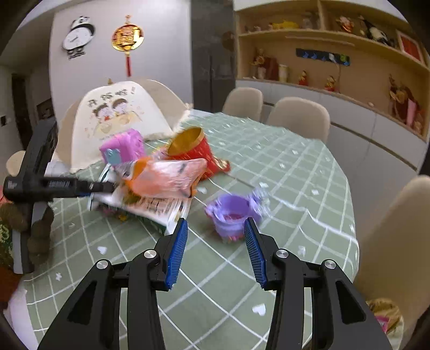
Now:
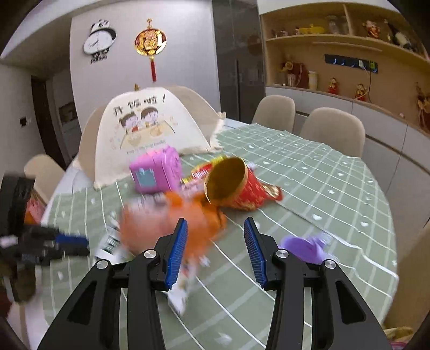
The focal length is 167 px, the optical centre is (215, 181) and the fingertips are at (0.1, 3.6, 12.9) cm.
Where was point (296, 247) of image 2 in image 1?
[233, 203]
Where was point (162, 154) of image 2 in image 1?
[126, 136]
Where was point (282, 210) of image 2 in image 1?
[230, 179]
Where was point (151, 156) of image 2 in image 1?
[117, 138]
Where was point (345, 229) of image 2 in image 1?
[292, 195]
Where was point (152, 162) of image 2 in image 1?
[118, 143]
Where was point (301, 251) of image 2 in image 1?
[239, 207]
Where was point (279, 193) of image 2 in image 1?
[228, 165]
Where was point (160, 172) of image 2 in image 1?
[124, 151]
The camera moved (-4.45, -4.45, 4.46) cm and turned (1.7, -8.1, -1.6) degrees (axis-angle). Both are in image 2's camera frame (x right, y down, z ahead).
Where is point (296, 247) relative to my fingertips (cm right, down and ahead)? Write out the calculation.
In image 1: (233, 203)
Lens distortion: too large to triangulate
Depth ~ 17.6 cm
Right of the camera ~ 9.9 cm
Down from the camera ~ 8.2 cm
From the fingertips = (right, down, depth) - fingertips = (9.9, 8.2, 17.6) - (0.1, 3.6, 12.9) = (9.8, 4.6, 4.7) cm
Between the fingers? no
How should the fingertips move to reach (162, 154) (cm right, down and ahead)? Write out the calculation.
In image 1: (126, 136)
Lens distortion: too large to triangulate
Depth ~ 30.2 cm
Right of the camera ~ -10.1 cm
Down from the camera ~ -5.1 cm
From the fingertips = (right, down, depth) - fingertips = (-10.1, -5.1, 30.2) - (0.1, 3.6, 12.9) = (-10.2, -8.7, 17.3) cm
Between the fingers? no
